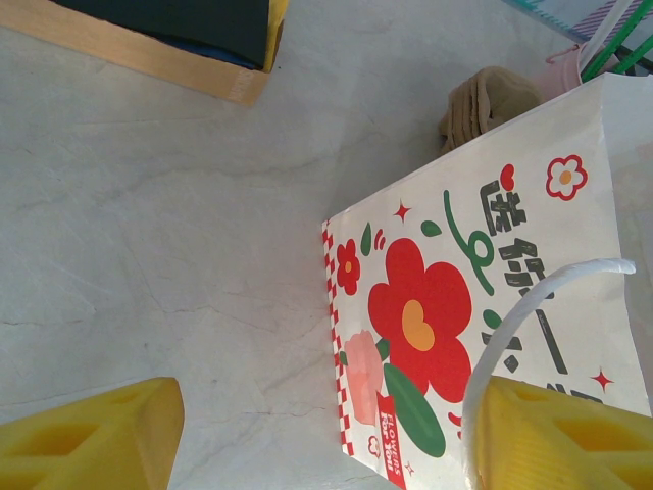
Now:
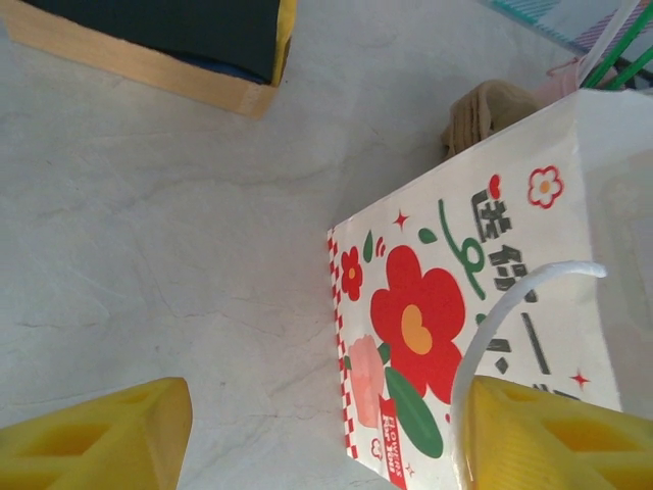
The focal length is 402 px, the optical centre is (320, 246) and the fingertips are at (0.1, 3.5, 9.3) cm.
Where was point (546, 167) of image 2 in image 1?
[567, 157]
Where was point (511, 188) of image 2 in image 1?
[527, 179]
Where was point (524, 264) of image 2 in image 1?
[540, 259]
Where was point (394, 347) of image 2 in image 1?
[393, 343]
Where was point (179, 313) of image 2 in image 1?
[168, 309]
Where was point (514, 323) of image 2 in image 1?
[527, 320]
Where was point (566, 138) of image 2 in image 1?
[591, 125]
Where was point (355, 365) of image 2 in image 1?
[352, 361]
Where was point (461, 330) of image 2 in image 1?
[467, 326]
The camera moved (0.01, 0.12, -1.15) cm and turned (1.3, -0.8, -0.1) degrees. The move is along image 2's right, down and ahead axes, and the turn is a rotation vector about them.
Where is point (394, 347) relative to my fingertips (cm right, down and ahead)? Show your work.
In image 1: (393, 343)
Lens distortion: small
With the camera's turn undone = (393, 343) rotated by (-1.3, 0.8, 0.1) degrees = (399, 353)
Disparity in y = 353 - 347 = 6 px, too small to triangulate
Estimated depth ≈ 28.9 cm
Right of the camera = (x - centre x) × depth / focal length = (394 - 320) × 28.9 / 402 = 5.3 cm
Down from the camera = (y - centre y) × depth / focal length = (347 - 246) × 28.9 / 402 = 7.3 cm
From the fingertips = (right, down, depth) - fingertips = (5.3, 7.3, 28.9) - (0.1, 3.5, 9.3) = (5.2, 3.8, 19.6) cm
Between the fingers? no
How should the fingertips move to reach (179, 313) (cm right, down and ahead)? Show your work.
In image 1: (168, 309)
Lens distortion: small
With the camera's turn undone = (168, 309) rotated by (-1.3, 0.8, 0.1) degrees = (174, 318)
Disparity in x = 174 - 179 = -5 px, too small to triangulate
Estimated depth ≈ 32.7 cm
Right of the camera = (x - centre x) × depth / focal length = (179 - 320) × 32.7 / 402 = -11.5 cm
Down from the camera = (y - centre y) × depth / focal length = (313 - 246) × 32.7 / 402 = 5.5 cm
From the fingertips = (right, down, depth) - fingertips = (-11.5, 5.5, 32.7) - (0.1, 3.5, 9.3) = (-11.6, 2.0, 23.4) cm
Between the fingers? no
